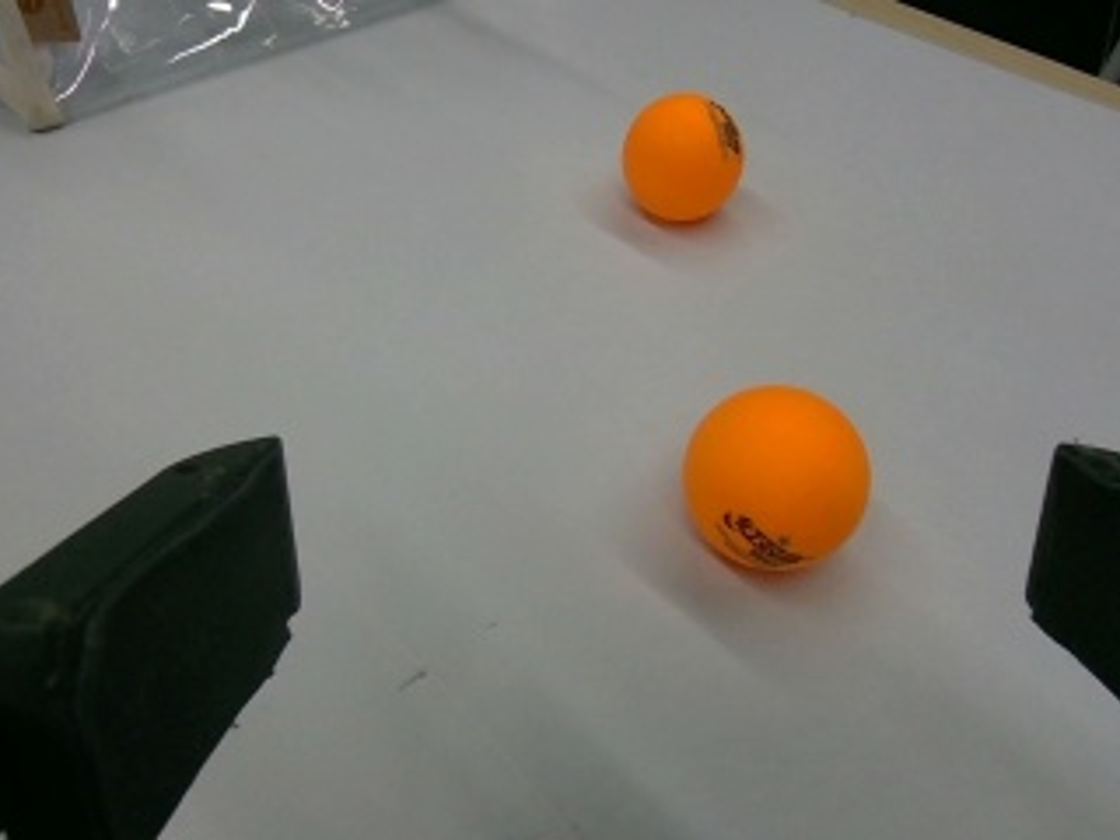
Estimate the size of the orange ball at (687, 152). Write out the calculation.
Physical size: about 3.8 cm
Edges: (637, 203), (726, 114)
Size in the image = sqrt((726 - 637)^2 + (203 - 114)^2) = 126 px
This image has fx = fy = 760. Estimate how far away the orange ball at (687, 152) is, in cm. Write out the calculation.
Depth = focal length * physical size / size in the image = 760 * 3.8 / 126 = 22.9 cm
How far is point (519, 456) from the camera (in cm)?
19.0
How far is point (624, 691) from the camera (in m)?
0.154
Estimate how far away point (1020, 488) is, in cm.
19.6
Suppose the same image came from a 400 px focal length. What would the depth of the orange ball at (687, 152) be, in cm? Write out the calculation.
Depth = focal length * physical size / size in the image = 400 * 3.8 / 126 = 12.1 cm
